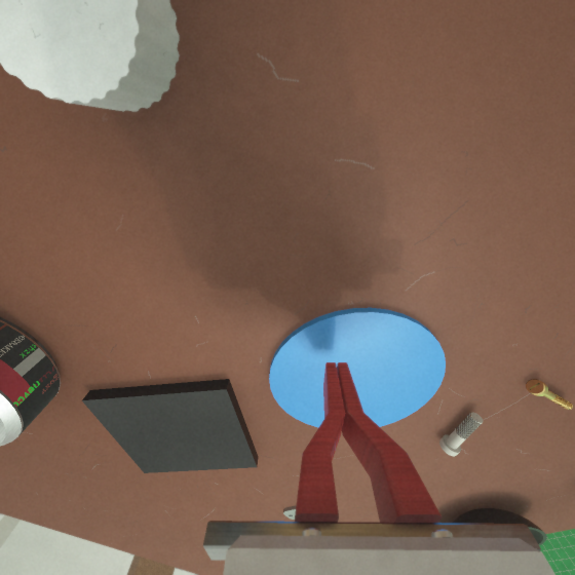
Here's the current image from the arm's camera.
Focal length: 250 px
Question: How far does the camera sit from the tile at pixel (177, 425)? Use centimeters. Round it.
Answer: 17 cm or so.

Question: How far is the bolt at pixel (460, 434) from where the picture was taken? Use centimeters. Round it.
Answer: I'd estimate 17 cm.

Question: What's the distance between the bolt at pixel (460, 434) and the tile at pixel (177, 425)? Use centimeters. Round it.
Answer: Straight line: 19 cm.

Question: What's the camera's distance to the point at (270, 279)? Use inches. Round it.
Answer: Close to 5 in.

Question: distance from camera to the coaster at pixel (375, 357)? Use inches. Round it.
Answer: 6 in, roughly.

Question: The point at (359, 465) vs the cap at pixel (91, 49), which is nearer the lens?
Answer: The cap at pixel (91, 49), I think.

